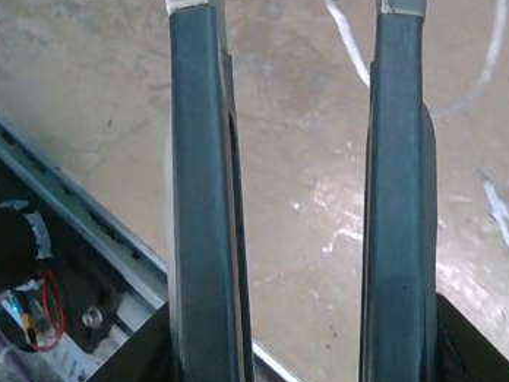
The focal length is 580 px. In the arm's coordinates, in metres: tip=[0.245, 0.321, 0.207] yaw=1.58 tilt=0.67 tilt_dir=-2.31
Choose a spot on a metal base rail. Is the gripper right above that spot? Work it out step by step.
Metal base rail: at (116, 246)
Spot straight below the gripper: (305, 323)
Gap right in the image ≈ -0.274 m
Gap up in the image ≈ -0.065 m (as if seen from straight overhead; perspective puts the point's pixel above the landing spot)
Image right, in the arm's axes = (cos(yaw), sin(yaw)) = (cos(1.58), sin(1.58)) = (-0.009, 1.000)
Image up, in the arm's axes = (-sin(yaw), cos(yaw)) = (-1.000, -0.009)
Move = gap right × image right + gap up × image up = -0.274 × (-0.009, 1.000) + (-0.065) × (-1.000, -0.009) = (0.067, -0.273) m
Target = tip + move = (0.245, 0.321) + (0.067, -0.273) = (0.312, 0.048) m
Length of the move = √(0.067² + (-0.273)²) = 0.281 m
Lined up (within 0.02 m)? 0.281 ≥ 0.02, so no
